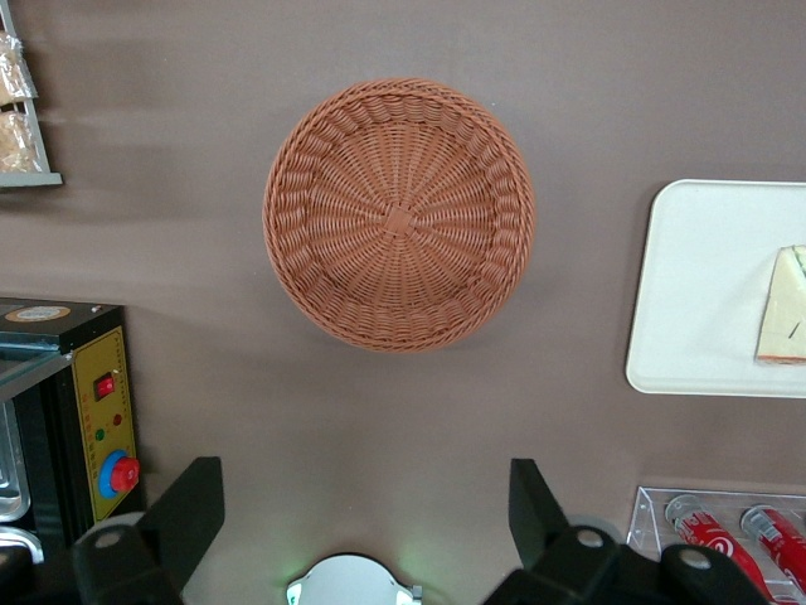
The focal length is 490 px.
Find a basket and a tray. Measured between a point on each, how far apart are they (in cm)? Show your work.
Basket: at (398, 204), depth ≈ 56.1 cm
Tray: at (718, 232), depth ≈ 57.1 cm
Difference in the image plane ≈ 37.7 cm
Depth difference = 57.1 − 56.1 = 1.0 cm
Total distance = √(difference in the image plane² + depth difference²) = √(37.7² + 1.0²) = 37.7 cm
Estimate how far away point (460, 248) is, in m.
0.573
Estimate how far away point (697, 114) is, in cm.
53.8
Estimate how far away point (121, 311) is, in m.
0.618
